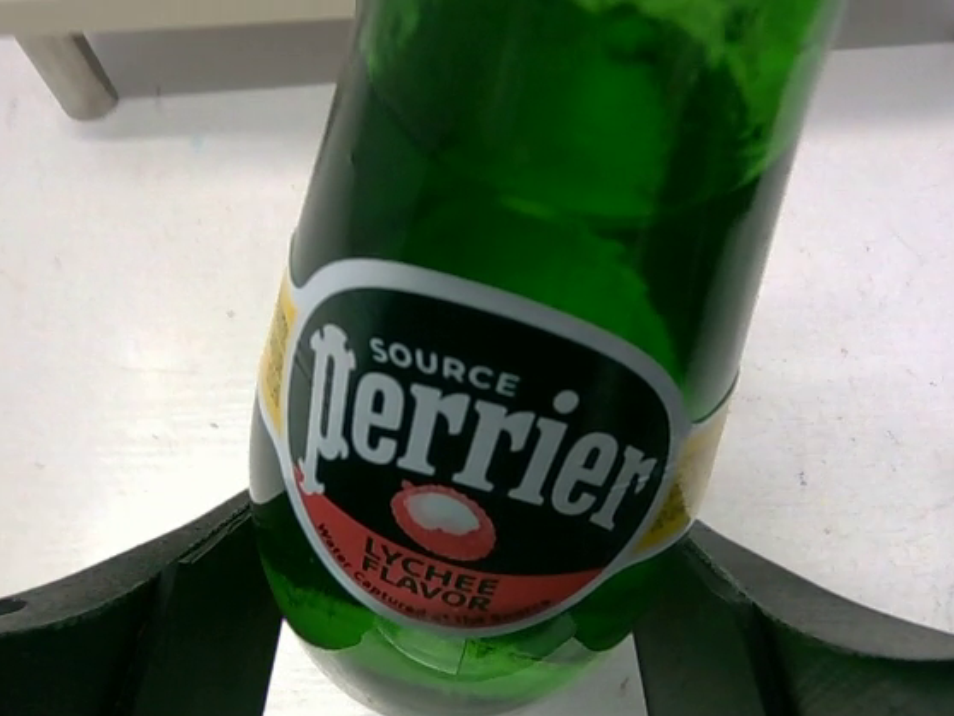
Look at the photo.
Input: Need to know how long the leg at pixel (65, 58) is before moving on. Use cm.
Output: Estimated 4.1 centimetres.
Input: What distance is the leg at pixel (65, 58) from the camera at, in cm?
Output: About 27.5 centimetres.
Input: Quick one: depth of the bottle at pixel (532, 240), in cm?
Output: 7.2 centimetres or so.
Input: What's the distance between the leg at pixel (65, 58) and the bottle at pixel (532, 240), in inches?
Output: Somewhere around 11.8 inches.
